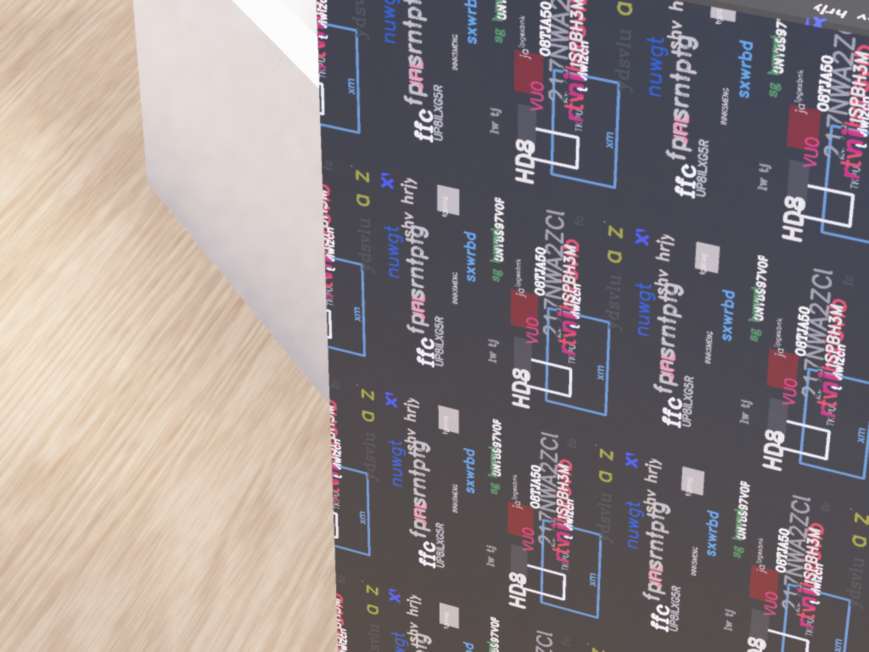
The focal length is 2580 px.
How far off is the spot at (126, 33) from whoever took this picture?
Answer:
107.6 cm.
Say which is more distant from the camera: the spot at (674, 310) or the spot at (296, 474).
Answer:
The spot at (296, 474).
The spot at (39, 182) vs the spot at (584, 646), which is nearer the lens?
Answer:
The spot at (584, 646).
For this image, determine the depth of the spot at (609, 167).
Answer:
46.5 cm.
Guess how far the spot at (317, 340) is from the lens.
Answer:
85.0 cm.
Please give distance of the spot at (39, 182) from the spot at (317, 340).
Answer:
17.8 cm.
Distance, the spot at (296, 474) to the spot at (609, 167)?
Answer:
37.6 cm.
